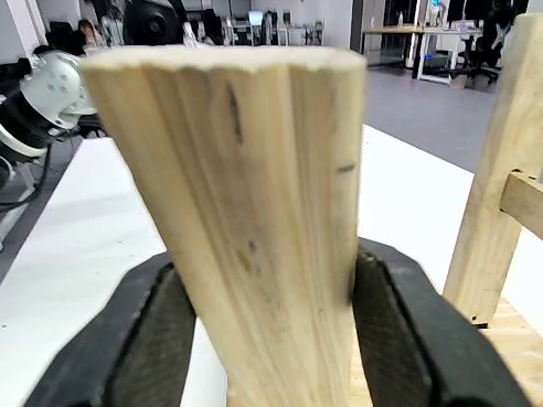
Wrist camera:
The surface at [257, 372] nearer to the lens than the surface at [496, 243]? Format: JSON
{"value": true}
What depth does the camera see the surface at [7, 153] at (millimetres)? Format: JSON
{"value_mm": 374}
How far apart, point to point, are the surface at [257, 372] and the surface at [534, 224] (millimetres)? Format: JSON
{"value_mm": 178}
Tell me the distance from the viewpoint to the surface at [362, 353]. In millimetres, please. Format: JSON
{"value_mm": 80}
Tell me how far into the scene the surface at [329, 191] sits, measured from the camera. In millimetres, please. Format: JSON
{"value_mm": 68}
